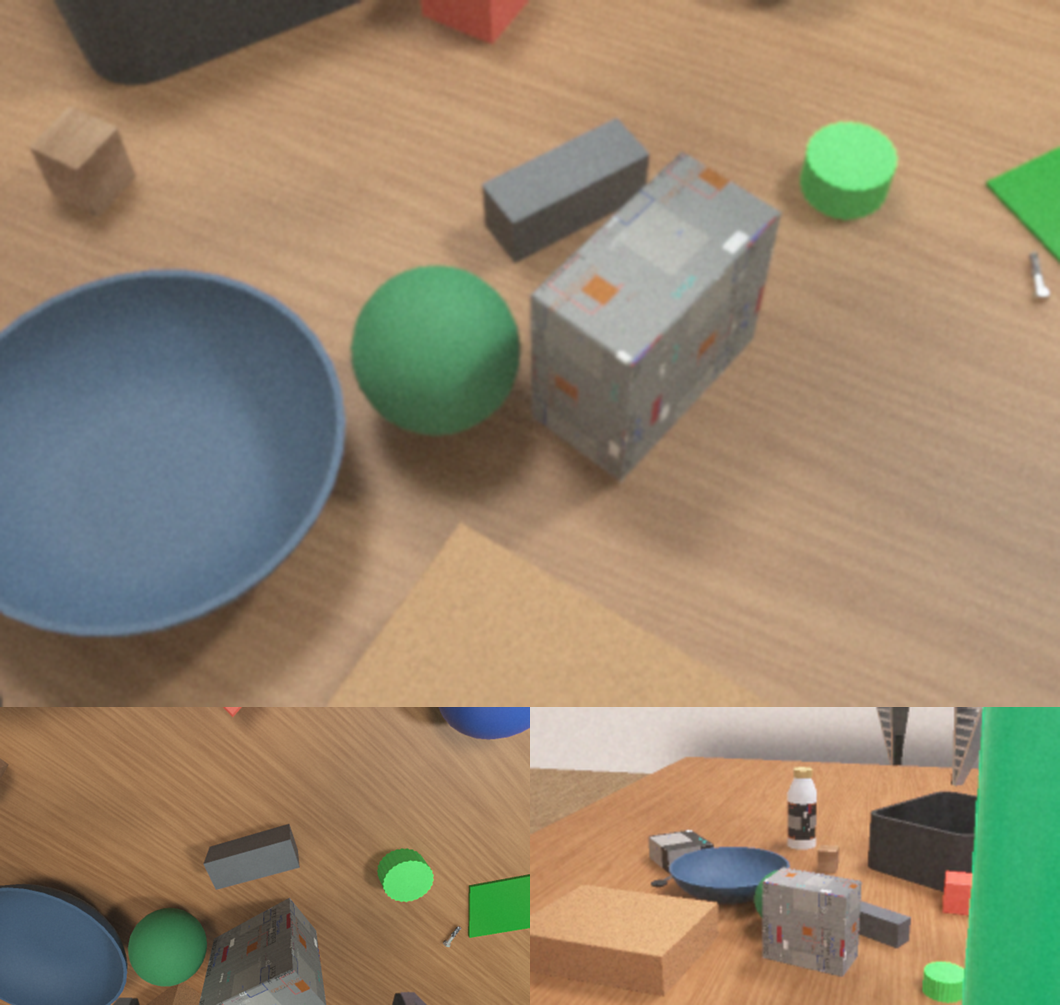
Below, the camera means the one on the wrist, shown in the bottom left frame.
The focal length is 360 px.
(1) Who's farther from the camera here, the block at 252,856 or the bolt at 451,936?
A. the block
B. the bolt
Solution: B
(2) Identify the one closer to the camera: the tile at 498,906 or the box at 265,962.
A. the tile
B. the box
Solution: B
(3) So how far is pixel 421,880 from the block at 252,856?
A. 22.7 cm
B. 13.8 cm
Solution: B
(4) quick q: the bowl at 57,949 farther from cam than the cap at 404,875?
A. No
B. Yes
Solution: B
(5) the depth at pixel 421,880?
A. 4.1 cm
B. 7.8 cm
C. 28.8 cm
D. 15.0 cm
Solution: C
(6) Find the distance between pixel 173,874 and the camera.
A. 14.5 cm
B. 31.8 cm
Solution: B
